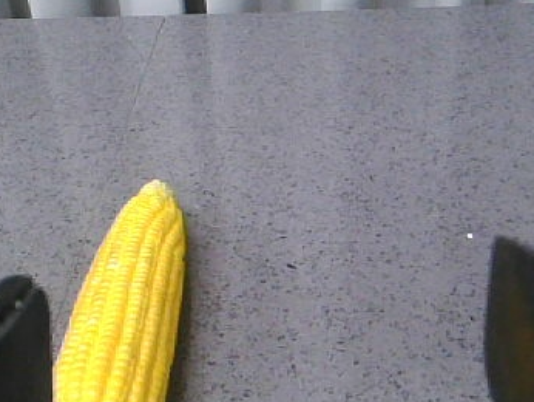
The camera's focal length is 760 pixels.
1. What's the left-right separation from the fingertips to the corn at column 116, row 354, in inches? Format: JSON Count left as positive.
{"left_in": 2.5}
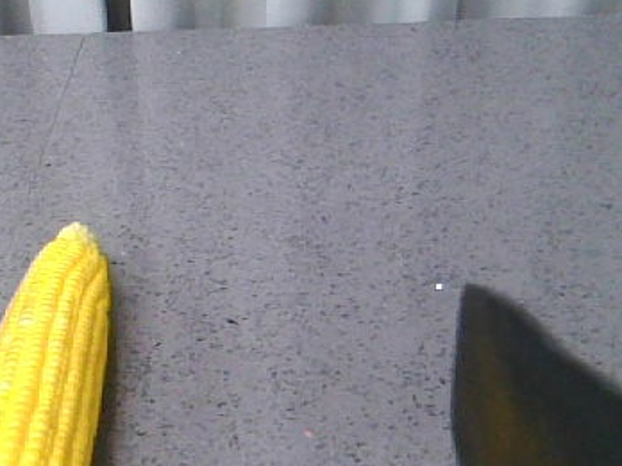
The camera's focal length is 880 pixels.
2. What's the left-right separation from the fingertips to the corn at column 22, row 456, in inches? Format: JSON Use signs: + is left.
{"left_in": 2.5}
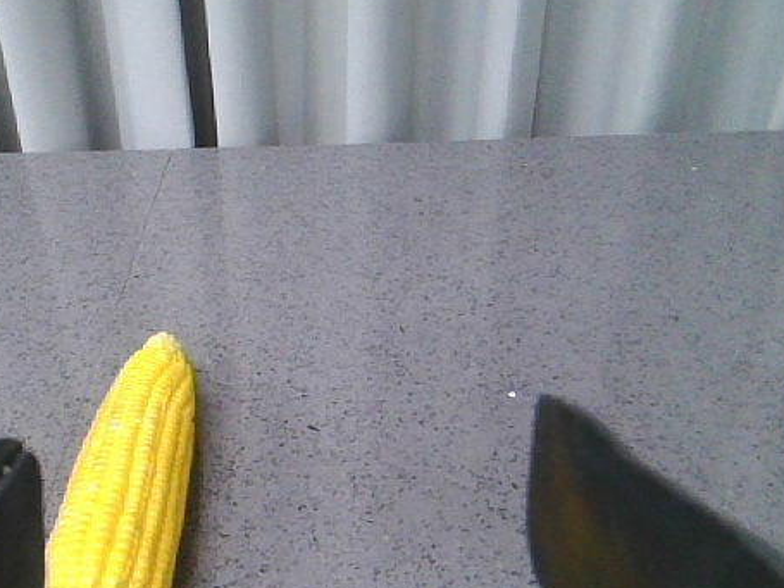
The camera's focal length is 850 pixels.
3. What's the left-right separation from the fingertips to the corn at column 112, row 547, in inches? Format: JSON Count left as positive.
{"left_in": 2.5}
